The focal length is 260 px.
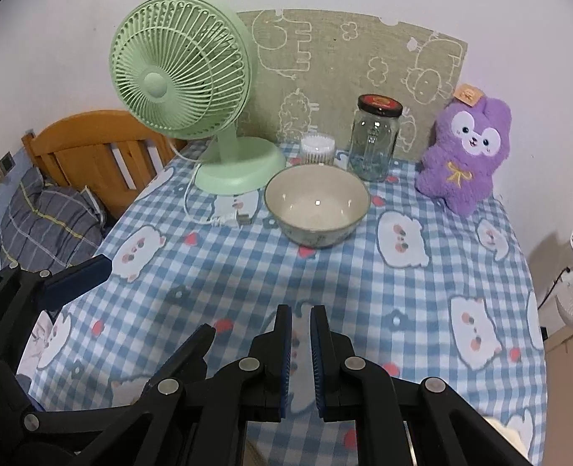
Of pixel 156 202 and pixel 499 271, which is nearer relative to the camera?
pixel 499 271

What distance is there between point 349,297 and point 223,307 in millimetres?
146

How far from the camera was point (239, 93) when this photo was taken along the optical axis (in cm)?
26.9

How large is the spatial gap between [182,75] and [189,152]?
303 millimetres

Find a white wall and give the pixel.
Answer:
(70, 44)

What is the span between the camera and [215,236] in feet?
1.165

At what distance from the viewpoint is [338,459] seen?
0.547 feet

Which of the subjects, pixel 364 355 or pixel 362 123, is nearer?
pixel 364 355

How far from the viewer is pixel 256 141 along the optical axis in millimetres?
489

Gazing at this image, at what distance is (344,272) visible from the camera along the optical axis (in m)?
0.307

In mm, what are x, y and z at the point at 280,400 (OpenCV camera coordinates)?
(-3, 52, 68)

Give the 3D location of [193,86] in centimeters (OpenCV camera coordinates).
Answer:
(-10.5, -16.4, 24.3)

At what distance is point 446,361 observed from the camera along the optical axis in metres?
0.219

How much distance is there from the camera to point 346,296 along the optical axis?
0.942ft

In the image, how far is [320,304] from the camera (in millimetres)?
280

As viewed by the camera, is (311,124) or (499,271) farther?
(311,124)

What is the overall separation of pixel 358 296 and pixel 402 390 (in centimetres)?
23.3

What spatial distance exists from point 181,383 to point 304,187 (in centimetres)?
30.4
